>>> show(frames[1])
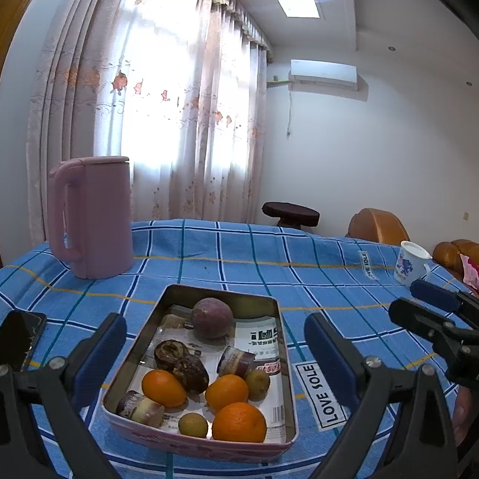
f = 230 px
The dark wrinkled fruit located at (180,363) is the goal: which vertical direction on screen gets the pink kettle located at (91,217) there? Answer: down
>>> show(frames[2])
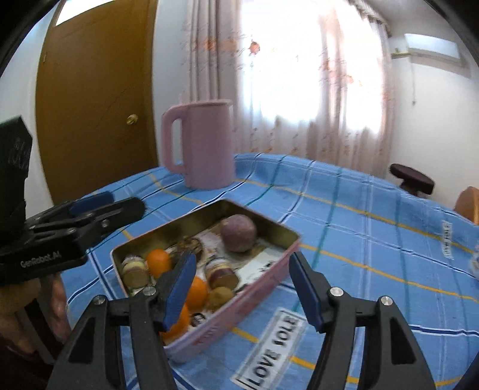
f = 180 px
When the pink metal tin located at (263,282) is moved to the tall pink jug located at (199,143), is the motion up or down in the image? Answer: up
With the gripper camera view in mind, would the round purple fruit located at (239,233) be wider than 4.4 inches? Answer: no
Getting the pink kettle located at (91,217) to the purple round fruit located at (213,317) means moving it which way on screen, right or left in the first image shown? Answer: right
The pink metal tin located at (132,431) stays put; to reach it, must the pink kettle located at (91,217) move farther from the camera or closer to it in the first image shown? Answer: closer
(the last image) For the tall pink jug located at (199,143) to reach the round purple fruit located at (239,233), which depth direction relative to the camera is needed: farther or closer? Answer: closer
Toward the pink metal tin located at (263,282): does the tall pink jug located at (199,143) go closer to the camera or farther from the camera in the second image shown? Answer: closer
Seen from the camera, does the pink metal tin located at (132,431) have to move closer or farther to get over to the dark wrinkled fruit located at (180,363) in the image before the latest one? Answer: farther
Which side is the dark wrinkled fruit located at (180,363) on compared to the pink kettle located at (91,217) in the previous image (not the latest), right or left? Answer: right
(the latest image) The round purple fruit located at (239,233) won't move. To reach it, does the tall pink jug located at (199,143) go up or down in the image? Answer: down
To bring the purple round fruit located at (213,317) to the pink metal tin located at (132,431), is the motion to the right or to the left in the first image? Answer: left
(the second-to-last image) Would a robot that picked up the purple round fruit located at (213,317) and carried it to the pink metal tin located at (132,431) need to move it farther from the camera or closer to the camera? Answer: closer
